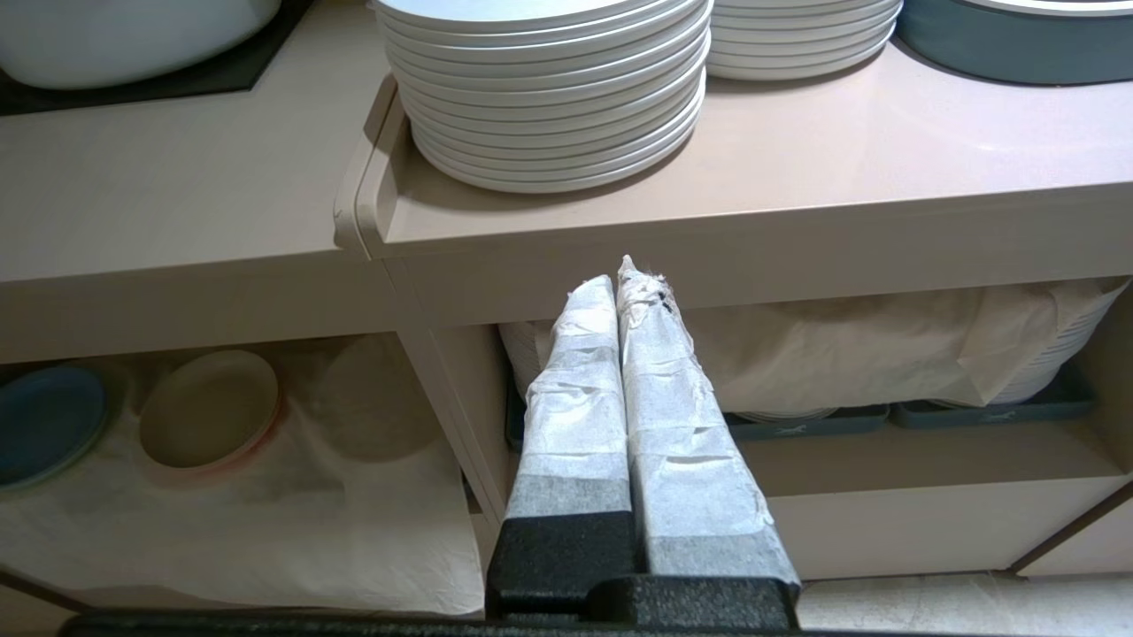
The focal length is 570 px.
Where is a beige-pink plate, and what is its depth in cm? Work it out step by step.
Pixel: (209, 407)
Opposite edges: (139, 428), (280, 391)
Apparent size = √((280 - 139)² + (428 - 391)²) = 146 px
Physical size ≈ 20.0 cm
Distance from the camera = focal length × physical size / apparent size = 570 × 20.0 / 146 = 78.1 cm
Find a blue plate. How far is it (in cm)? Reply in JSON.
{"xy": [43, 425], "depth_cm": 83.8}
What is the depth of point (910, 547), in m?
0.916
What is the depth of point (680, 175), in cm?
41.1
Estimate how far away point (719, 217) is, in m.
0.382
